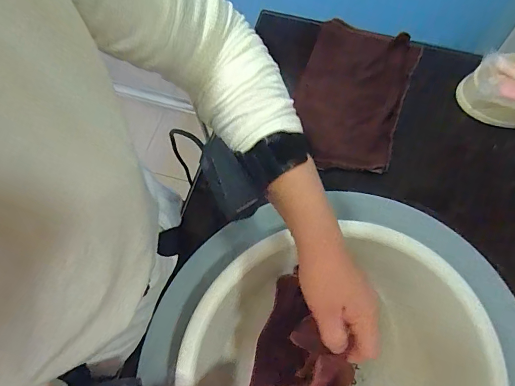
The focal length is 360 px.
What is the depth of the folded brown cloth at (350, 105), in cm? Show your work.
Edge pixels: (367, 31), (326, 169)
True size ≈ 22.7 cm
Apparent size = √((367 − 326)² + (169 − 31)²) = 144 px
Depth = focal length × true size / apparent size = 360 × 22.7 / 144 = 56.8 cm
